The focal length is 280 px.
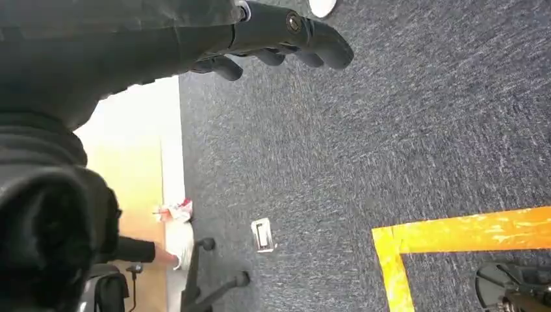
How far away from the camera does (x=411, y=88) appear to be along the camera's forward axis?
0.719 meters

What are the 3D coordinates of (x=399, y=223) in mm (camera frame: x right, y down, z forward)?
(318, 178, 742)

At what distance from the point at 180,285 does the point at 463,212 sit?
1.753 metres

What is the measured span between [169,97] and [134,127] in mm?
338

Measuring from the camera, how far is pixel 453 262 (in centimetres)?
64.4

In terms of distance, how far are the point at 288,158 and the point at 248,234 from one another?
0.421 meters

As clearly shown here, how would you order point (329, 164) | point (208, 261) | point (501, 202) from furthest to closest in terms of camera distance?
point (208, 261), point (329, 164), point (501, 202)

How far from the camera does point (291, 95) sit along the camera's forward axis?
107.9cm

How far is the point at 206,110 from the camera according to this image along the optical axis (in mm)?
1620

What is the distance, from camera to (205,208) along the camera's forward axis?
5.187 ft

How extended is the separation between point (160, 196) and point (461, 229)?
1.753 m

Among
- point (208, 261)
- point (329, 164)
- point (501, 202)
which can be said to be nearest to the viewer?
point (501, 202)

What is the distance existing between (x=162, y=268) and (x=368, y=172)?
5.219 feet

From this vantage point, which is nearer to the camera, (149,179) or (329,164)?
(329,164)

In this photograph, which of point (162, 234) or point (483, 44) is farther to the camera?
point (162, 234)

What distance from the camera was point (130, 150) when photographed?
1.810 m

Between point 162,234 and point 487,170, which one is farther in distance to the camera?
point 162,234

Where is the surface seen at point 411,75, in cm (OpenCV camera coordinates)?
(34.1, -21.4, 71.9)

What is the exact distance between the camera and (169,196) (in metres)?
1.893

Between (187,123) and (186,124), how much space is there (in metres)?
0.031

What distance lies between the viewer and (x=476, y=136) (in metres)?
0.607

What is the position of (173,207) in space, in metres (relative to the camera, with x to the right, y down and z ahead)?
(-0.700, 0.328, 1.813)

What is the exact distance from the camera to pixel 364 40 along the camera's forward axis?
32.66 inches
